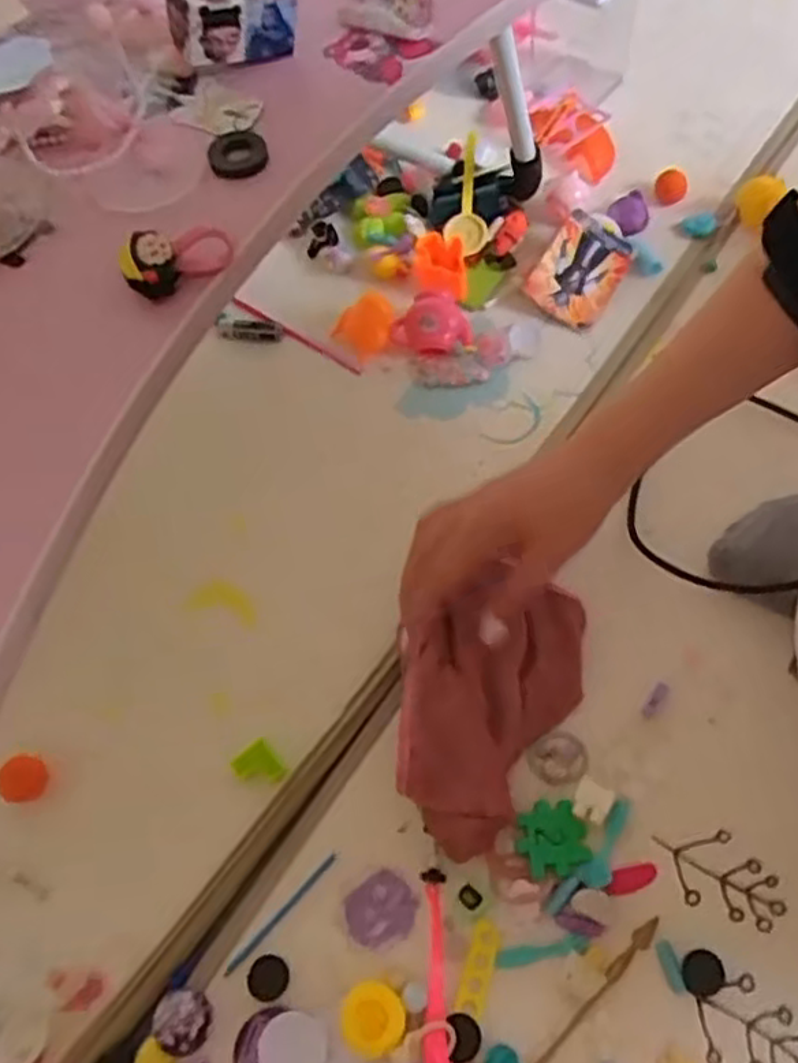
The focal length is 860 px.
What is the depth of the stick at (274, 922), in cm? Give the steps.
Edges: (336, 854), (225, 974)
Real span ≈ 8.7 cm
Span in pixels = √((336 - 225)² + (974 - 854)²) = 163 px
Distance from the camera = focal length · real span / span in pixels = 860 · 8.7 / 163 = 45.9 cm
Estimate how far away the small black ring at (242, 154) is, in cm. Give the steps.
Edges: (207, 154), (270, 154)
Real span ≈ 2.6 cm
Span in pixels = 270 - 207 = 63 px
Distance from the camera = focal length · real span / span in pixels = 860 · 2.6 / 63 = 35.5 cm
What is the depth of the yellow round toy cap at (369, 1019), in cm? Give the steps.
Edges: (373, 979), (373, 1059)
Real span ≈ 4.0 cm
Span in pixels = 1059 - 979 = 80 px
Distance from the camera = focal length · real span / span in pixels = 860 · 4.0 / 80 = 43.0 cm
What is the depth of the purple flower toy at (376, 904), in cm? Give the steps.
Edges: (381, 868), (381, 948)
Real span ≈ 4.3 cm
Span in pixels = 948 - 868 = 80 px
Distance from the camera = focal length · real span / span in pixels = 860 · 4.3 / 80 = 46.2 cm
